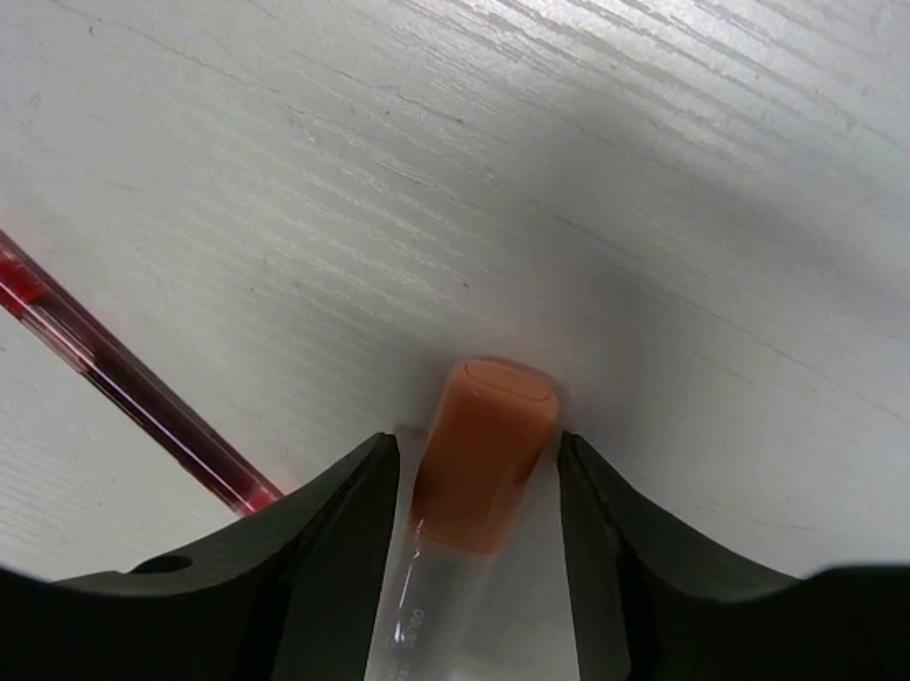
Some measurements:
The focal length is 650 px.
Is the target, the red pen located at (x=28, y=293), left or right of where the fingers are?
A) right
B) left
B)

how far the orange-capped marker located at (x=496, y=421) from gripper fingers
1.8 centimeters

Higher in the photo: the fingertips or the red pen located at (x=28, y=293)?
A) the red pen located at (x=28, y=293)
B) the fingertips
A)

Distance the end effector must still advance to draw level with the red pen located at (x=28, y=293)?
2.2 centimeters

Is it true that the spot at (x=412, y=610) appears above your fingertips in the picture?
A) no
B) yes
A)

